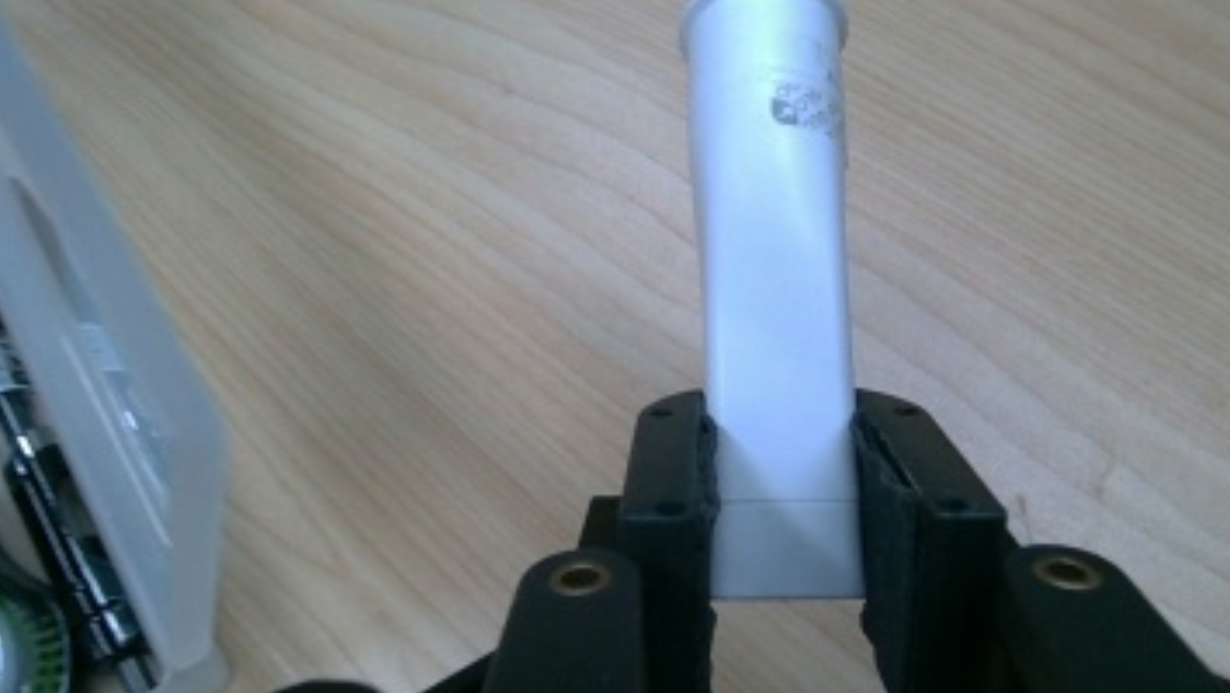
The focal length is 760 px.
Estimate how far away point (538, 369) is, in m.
0.172
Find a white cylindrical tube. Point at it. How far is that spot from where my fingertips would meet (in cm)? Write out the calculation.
Where the fingertips would meet: at (772, 442), depth: about 11.2 cm
White cylindrical tube: at (760, 25), depth: about 11.5 cm
Forward = object depth - fingertip depth = 11.5 - 11.2 = 0.3 cm
Right of the fingertips: about -0.1 cm
Down from the fingertips: about -6.4 cm
Straight-line distance = sqrt(forward^2 + right^2 + down^2) = sqrt(0.3^2 + (-0.1)^2 + (-6.4)^2) = 6.4 cm
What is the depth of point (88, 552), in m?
0.150
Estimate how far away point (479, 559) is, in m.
0.157
